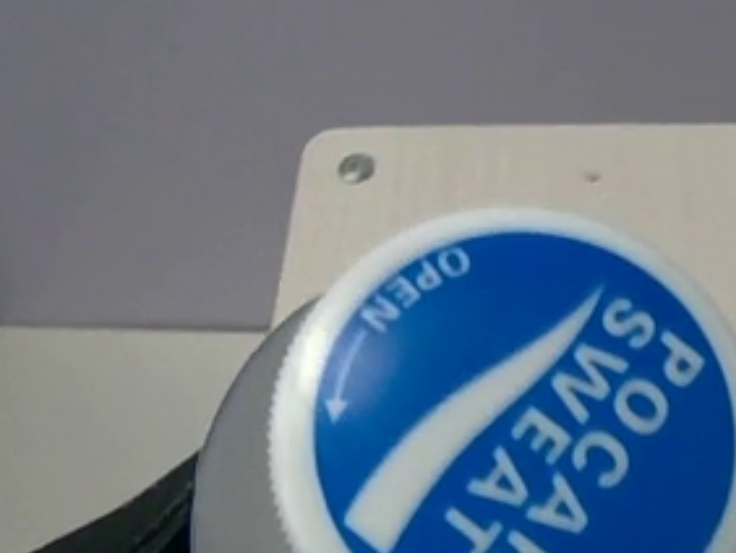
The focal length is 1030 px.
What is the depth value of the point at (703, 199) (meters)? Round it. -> 0.32 m
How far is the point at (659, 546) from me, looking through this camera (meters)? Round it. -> 0.07 m
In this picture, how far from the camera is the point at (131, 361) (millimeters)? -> 749 mm
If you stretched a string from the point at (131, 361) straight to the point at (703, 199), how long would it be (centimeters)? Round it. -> 51 cm
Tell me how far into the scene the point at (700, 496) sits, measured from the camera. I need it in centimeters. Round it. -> 7 cm
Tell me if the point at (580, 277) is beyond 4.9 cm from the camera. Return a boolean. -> True
